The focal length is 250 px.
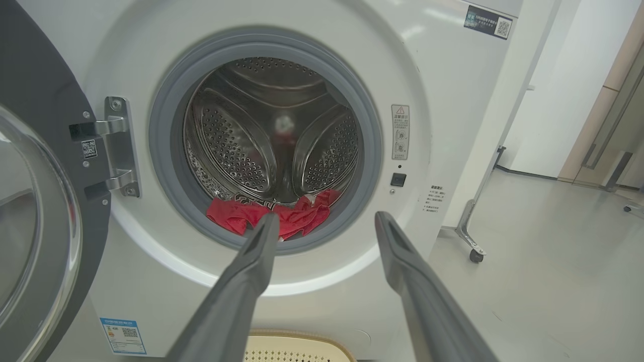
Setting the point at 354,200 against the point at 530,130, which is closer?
the point at 354,200

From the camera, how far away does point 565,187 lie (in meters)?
3.047

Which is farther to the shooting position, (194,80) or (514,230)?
(514,230)

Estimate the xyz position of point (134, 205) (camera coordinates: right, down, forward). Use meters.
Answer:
(-0.294, 0.024, 0.373)

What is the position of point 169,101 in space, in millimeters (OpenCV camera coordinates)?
(-204, -117, 319)

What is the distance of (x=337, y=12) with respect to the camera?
291mm

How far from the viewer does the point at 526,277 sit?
1001mm

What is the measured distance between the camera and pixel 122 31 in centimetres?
27.7

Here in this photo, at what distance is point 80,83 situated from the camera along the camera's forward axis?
289 mm

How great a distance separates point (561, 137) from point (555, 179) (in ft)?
1.907

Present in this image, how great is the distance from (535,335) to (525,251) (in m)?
0.644

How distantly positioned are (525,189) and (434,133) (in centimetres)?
287.9

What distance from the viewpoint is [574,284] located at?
1.007 m

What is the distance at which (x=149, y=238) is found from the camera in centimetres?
39.1

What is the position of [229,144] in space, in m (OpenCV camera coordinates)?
(-0.238, -0.116, 0.617)

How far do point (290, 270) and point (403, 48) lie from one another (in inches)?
14.90

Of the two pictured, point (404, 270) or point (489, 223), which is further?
point (489, 223)

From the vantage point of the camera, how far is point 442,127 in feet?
1.132

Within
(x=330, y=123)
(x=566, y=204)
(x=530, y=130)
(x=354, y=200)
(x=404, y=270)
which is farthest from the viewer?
(x=530, y=130)

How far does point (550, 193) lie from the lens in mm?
2541

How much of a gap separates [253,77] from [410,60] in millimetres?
380

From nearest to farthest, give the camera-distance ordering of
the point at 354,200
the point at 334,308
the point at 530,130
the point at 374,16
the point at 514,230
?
the point at 374,16, the point at 354,200, the point at 334,308, the point at 514,230, the point at 530,130

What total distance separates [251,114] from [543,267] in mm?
1409
